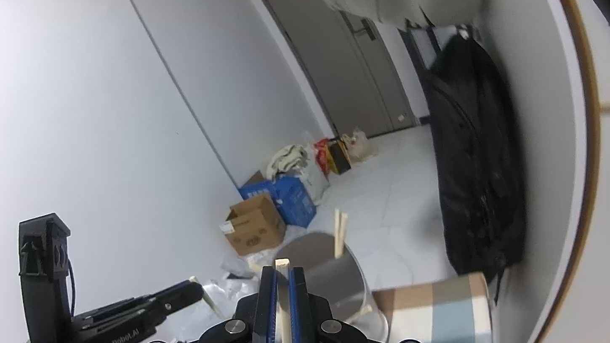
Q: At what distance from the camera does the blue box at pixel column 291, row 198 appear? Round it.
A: About 1.5 m.
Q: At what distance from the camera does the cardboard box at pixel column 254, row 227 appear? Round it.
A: About 1.3 m.
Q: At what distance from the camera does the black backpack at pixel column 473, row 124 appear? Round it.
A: About 0.3 m.
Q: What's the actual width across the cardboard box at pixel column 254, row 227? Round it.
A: About 0.3 m.
